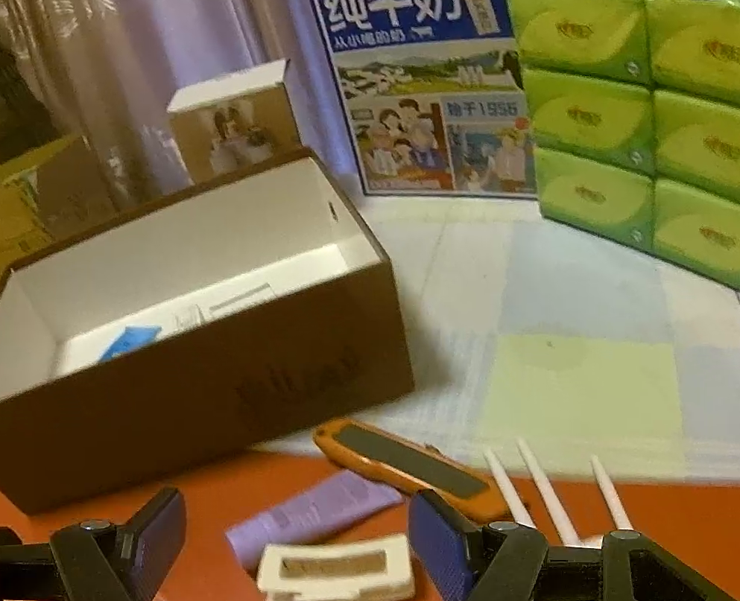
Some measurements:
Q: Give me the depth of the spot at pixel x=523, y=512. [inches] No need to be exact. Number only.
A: 12
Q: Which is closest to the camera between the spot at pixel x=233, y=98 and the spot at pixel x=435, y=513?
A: spot at pixel x=435, y=513
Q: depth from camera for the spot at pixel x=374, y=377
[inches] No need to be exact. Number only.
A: 15
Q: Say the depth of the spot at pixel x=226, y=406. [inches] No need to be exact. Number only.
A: 14
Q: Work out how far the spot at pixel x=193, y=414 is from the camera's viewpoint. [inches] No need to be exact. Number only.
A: 14
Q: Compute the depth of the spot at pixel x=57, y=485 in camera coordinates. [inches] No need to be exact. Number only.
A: 14
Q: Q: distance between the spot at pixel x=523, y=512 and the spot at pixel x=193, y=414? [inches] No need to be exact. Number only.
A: 9
